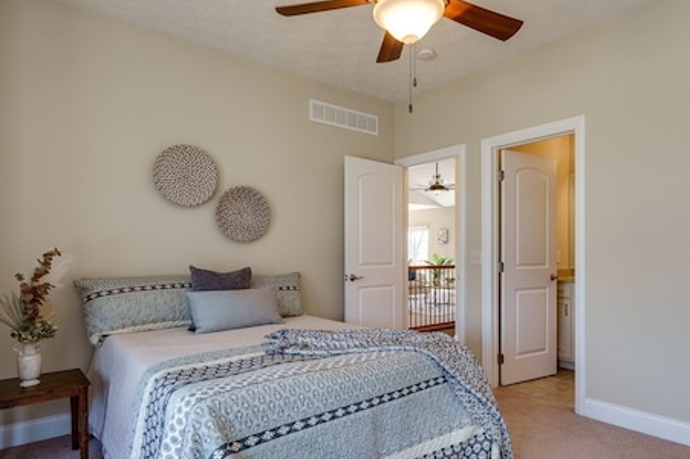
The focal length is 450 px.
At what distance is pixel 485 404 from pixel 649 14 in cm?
261

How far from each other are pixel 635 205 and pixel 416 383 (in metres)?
1.92

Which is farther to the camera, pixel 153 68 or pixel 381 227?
pixel 381 227

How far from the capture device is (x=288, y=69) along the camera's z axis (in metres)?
3.85

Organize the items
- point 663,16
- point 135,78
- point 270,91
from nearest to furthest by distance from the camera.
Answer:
1. point 663,16
2. point 135,78
3. point 270,91

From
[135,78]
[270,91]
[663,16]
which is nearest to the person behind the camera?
[663,16]

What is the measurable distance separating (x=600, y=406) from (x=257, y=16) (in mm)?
3476

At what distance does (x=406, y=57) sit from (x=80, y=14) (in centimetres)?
225

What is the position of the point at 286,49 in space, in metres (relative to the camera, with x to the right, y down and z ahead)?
(-0.43, -1.36, 3.48)

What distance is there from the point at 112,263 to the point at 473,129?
298cm

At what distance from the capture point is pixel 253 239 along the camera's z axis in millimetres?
3666

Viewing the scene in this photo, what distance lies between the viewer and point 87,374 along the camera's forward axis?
2924 mm

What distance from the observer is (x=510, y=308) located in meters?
3.71

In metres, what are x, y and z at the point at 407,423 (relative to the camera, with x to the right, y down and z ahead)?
(0.28, 0.87, 1.94)

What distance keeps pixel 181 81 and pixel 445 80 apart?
220 centimetres

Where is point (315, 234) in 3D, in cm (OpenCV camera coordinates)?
(-25, 5, 407)

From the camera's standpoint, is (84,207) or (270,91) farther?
(270,91)

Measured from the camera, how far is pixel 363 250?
4.09m

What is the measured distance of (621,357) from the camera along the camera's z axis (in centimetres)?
281

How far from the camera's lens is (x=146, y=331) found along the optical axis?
2813mm

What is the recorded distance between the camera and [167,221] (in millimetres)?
3302

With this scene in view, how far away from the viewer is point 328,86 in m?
4.18
